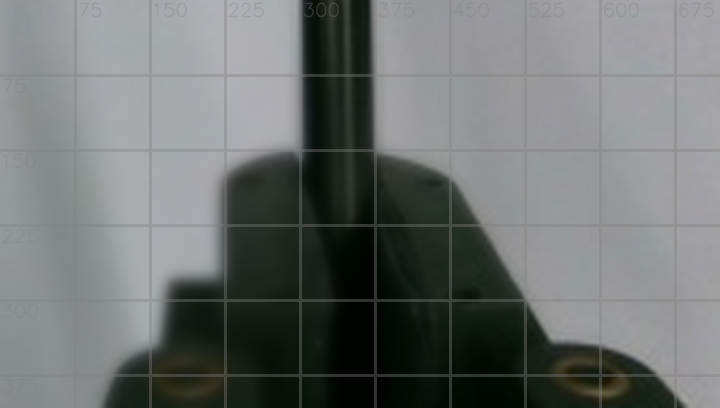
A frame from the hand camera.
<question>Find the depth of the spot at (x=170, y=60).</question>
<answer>around 188 millimetres</answer>
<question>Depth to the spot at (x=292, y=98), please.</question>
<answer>around 196 millimetres</answer>
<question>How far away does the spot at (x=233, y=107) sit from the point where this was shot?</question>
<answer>around 190 millimetres</answer>
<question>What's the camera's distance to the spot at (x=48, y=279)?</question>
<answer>around 164 millimetres</answer>
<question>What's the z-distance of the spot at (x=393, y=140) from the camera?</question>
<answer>around 201 millimetres</answer>
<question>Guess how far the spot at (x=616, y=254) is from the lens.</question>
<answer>around 214 millimetres</answer>
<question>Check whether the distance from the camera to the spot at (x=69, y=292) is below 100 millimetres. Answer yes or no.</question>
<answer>no</answer>
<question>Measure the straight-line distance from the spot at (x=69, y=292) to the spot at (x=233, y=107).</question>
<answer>around 52 millimetres</answer>
